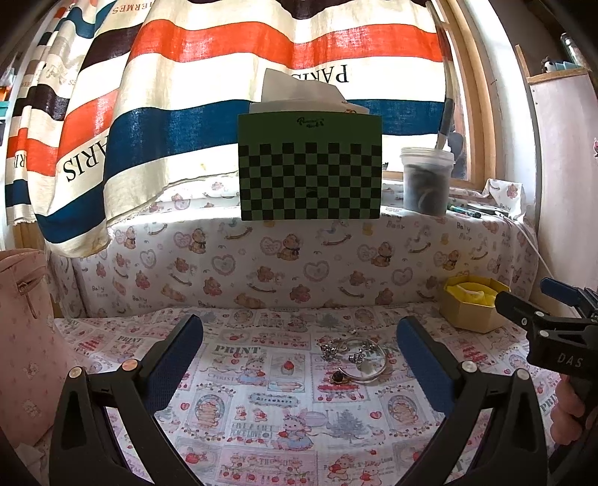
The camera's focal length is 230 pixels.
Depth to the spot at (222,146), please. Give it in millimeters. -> Its depth is about 270 mm.
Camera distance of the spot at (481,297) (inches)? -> 9.0 in or so.
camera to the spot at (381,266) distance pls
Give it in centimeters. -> About 31.1 cm.
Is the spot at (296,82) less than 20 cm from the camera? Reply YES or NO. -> NO
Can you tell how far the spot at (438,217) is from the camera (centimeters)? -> 29.2 cm or so.
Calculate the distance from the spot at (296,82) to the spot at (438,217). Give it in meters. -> I get 0.285 m.
